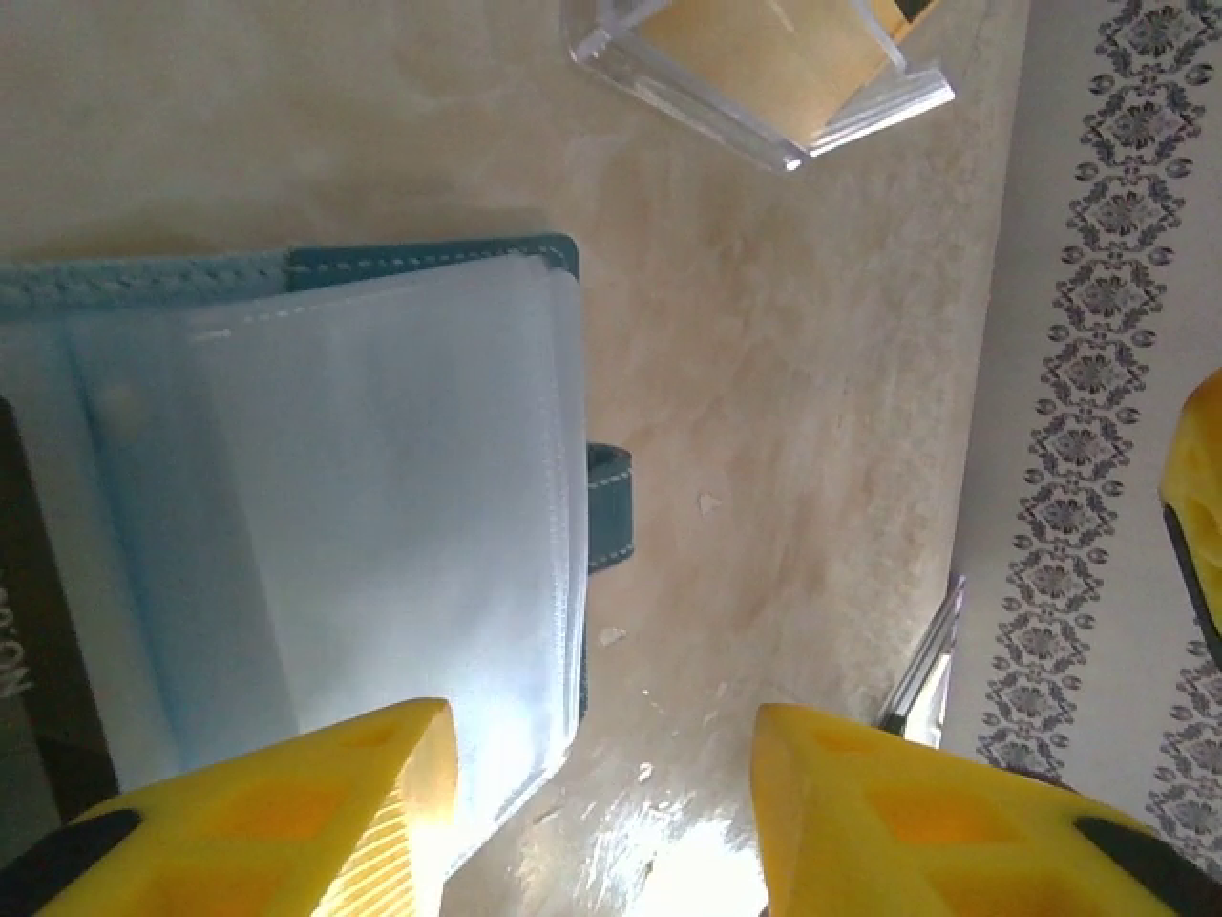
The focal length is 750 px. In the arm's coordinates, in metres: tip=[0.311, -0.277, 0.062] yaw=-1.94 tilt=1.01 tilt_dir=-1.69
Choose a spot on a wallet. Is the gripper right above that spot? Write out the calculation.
Wallet: pixel (382, 478)
Going straight down, the gripper lands at: (416, 664)
Offset right in the image ≈ -0.003 m
Offset up in the image ≈ 0.029 m
Image right, in the arm's axes = (cos(yaw), sin(yaw)) = (cos(-1.94), sin(-1.94)) = (-0.361, -0.933)
Image up, in the arm's axes = (-sin(yaw), cos(yaw)) = (0.933, -0.361)
Move = offset right × image right + offset up × image up = -0.003 × (-0.361, -0.933) + 0.029 × (0.933, -0.361) = (0.028, -0.008) m
Goal = tip + move = (0.311, -0.277) + (0.028, -0.008) = (0.339, -0.285) m
Length of the move = √(0.028² + (-0.008)²) = 0.029 m
Lined up (within 0.02 m)? 0.029 ≥ 0.02, so no
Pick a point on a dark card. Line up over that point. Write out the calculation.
Dark card: pixel (29, 631)
Going straight down, the gripper lands at: (416, 664)
Offset right in the image ≈ -0.045 m
Offset up in the image ≈ 0.022 m
Image right, in the arm's axes = (cos(yaw), sin(yaw)) = (cos(-1.94), sin(-1.94)) = (-0.361, -0.933)
Image up, in the arm's axes = (-sin(yaw), cos(yaw)) = (0.933, -0.361)
Move = offset right × image right + offset up × image up = -0.045 × (-0.361, -0.933) + 0.022 × (0.933, -0.361) = (0.037, 0.034) m
Goal = tip + move = (0.311, -0.277) + (0.037, 0.034) = (0.348, -0.243) m
Length of the move = √(0.037² + 0.034²) = 0.050 m
Lined up before the move (within 0.02 m)? 0.050 ≥ 0.02, so no
